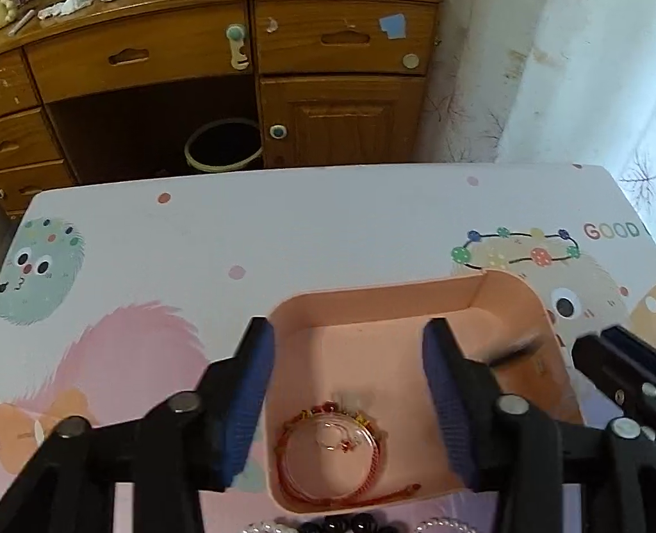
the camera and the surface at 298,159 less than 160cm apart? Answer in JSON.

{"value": true}

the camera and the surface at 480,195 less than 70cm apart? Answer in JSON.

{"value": true}

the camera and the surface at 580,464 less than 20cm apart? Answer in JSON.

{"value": true}

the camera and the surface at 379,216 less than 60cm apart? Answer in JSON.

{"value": true}

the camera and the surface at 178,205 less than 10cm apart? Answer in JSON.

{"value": false}

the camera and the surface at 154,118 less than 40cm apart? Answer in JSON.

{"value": false}

